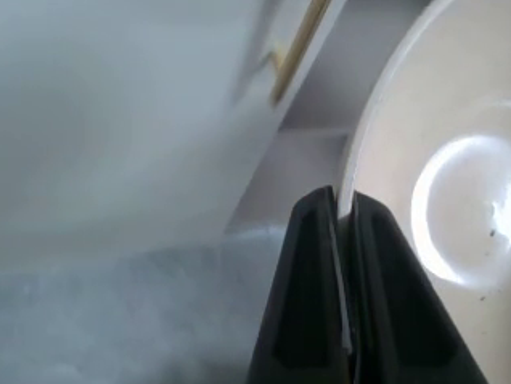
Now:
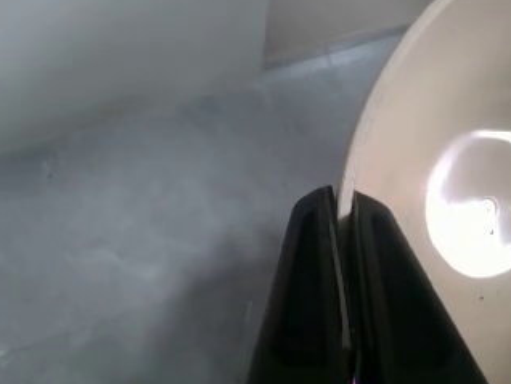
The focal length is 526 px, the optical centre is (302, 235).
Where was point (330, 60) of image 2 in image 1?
[267, 230]
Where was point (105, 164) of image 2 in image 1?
[78, 291]
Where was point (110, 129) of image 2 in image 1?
[87, 263]
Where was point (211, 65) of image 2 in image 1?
[187, 226]
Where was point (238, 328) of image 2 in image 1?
out of view
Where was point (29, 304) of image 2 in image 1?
out of view
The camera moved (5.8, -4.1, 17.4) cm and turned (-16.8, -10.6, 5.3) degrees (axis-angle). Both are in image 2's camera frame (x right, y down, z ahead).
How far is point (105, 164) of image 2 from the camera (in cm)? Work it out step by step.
Same point in image 1: (78, 291)
Lens distortion: small
With the camera's turn undone = (78, 291) rotated by (16.8, 10.6, -5.3) degrees = (184, 152)
Shift in x = 184 - 105 = 79 px
Pixels from centre = 184 - 302 = -118 px
Depth = (focal length * move right - pixels from centre * move ahead) / shift = (526 * 5.8 - (-118) * 17.4) / 79 = (3050.8 - (-2053.2)) / 79 = 5104 / 79 = 64.6 cm
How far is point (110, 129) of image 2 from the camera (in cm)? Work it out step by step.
Same point in image 1: (87, 263)
Lens distortion: small
With the camera's turn undone = (87, 263) rotated by (16.8, 10.6, -5.3) degrees = (187, 124)
Shift in x = 187 - 110 = 77 px
Pixels from centre = 187 - 302 = -115 px
Depth = (focal length * move right - pixels from centre * move ahead) / shift = (526 * 5.8 - (-115) * 17.4) / 77 = (3050.8 - (-2001)) / 77 = 5051.8 / 77 = 65.6 cm
